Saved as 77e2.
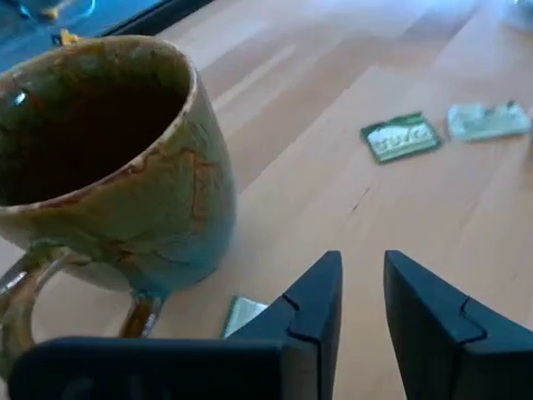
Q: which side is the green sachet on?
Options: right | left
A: right
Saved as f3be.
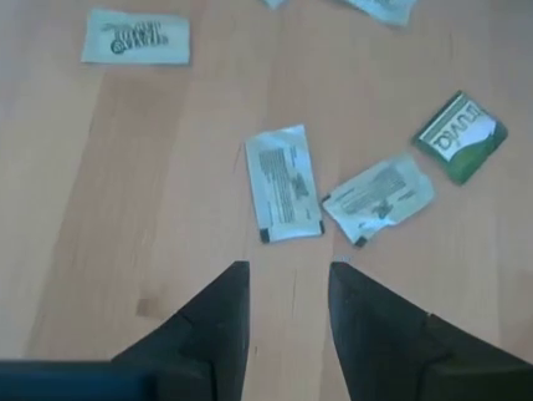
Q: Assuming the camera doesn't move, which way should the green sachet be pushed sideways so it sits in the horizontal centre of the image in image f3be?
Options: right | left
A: left
